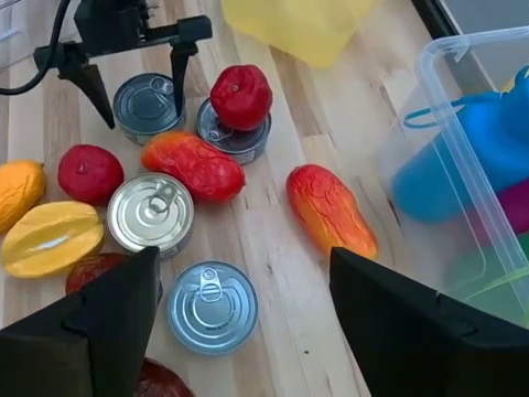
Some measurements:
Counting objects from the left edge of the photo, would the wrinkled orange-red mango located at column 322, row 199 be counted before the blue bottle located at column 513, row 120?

yes

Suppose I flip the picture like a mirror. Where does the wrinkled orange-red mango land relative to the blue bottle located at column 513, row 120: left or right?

right

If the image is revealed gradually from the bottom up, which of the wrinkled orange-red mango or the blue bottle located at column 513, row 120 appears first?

the wrinkled orange-red mango

